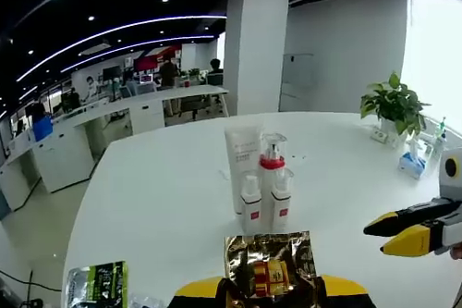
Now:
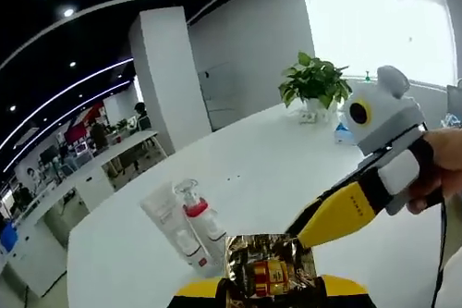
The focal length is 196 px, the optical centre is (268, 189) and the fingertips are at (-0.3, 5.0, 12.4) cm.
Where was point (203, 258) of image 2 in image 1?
[257, 212]
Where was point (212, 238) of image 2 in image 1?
[277, 196]
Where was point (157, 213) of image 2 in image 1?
[237, 148]
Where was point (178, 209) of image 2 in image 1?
[257, 155]
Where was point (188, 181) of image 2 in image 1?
[278, 135]
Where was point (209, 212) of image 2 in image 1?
[284, 170]
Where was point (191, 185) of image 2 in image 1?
[279, 140]
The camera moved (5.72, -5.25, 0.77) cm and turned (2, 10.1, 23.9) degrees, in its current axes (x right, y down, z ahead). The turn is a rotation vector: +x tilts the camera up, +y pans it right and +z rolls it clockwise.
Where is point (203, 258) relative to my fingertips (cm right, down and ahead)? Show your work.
Same point in image 1: (257, 212)
Lens distortion: too large to triangulate
Estimated depth: about 30.1 cm
Right of the camera: about -10.9 cm
Down from the camera: about 11.6 cm
Offset = (right, down, depth) - fingertips = (-10.9, 11.6, 30.1) - (-0.3, 5.0, 12.4) = (-10.6, 6.6, 17.7) cm
Would closing now pinch that exact spot? no
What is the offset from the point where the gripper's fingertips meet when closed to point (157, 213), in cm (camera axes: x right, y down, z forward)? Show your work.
Same point in image 1: (237, 148)
Lens distortion: too large to triangulate
Estimated depth: about 26.1 cm
Right of the camera: about -16.8 cm
Down from the camera: about 3.6 cm
Offset = (right, down, depth) - fingertips = (-16.8, 3.6, 26.1) - (-0.3, 5.0, 12.4) = (-16.5, -1.4, 13.7) cm
Would closing now pinch that exact spot? no
